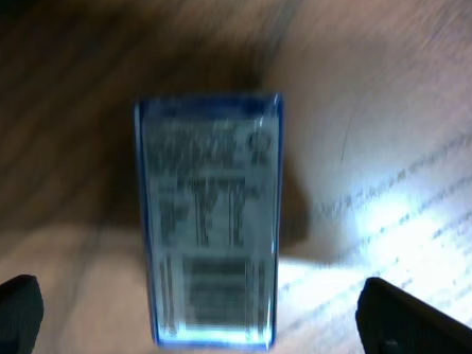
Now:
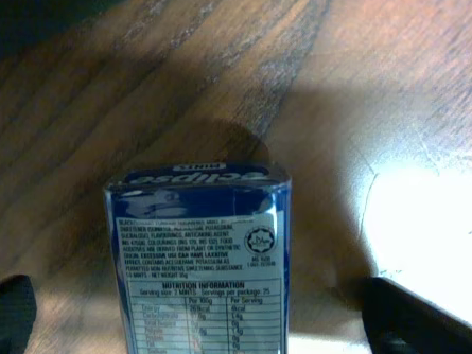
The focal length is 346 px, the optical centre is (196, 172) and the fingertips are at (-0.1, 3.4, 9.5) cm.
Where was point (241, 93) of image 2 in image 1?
[243, 37]
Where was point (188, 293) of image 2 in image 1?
[198, 189]
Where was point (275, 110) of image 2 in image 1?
[273, 49]
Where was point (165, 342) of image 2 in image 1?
[177, 233]
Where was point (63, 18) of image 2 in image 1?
out of view
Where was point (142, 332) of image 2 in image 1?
[158, 224]
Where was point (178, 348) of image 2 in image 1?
[188, 238]
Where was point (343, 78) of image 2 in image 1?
[329, 23]
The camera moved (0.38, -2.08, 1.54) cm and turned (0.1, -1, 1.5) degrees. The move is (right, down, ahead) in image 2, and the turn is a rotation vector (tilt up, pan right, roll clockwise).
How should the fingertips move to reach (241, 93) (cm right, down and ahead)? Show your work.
Same point in image 1: (243, 37)
Lens distortion: small
Corrected for the turn = (243, 37) rotated by (-0.1, 1, -1.5) degrees = (246, 36)
Parallax in y = 36 - 93 = -57 px
Pixels from centre = 36 - 172 = -136 px
Depth = (focal length × move down - pixels from centre × move ahead) / parallax = (346 × (-2.08) - (-136) × 1.54) / (-57) = (-719.68 - (-209.44)) / (-57) = -510.24 / (-57) = 9.0 cm
Right of the camera = (x - centre x) × depth / focal length = (241 - 196) × 9.0 / 346 = 1.2 cm
Down from the camera = (y - centre y) × depth / focal length = (93 - 172) × 9.0 / 346 = -2.1 cm
From the fingertips = (right, down, depth) - fingertips = (1.2, -2.1, 9.0) - (-0.1, 3.4, 9.5) = (1.3, -5.5, -0.5) cm
Between the fingers? no
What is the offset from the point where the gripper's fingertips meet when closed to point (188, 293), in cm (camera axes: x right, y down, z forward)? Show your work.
Same point in image 1: (198, 189)
Lens distortion: small
Corrected for the turn = (198, 189) rotated by (-0.1, 1, -1.5) degrees = (204, 189)
Parallax in y = 189 - 293 = -104 px
Pixels from centre = 189 - 172 = 17 px
Depth = (focal length × move down - pixels from centre × move ahead) / parallax = (346 × (-2.08) - 17 × 1.54) / (-104) = (-719.68 - 26.18) / (-104) = -745.86 / (-104) = 7.2 cm
Right of the camera = (x - centre x) × depth / focal length = (188 - 196) × 7.2 / 346 = -0.2 cm
Down from the camera = (y - centre y) × depth / focal length = (293 - 172) × 7.2 / 346 = 2.5 cm
From the fingertips = (right, down, depth) - fingertips = (-0.2, 2.5, 7.2) - (-0.1, 3.4, 9.5) = (-0.1, -0.9, -2.3) cm
Between the fingers? maybe
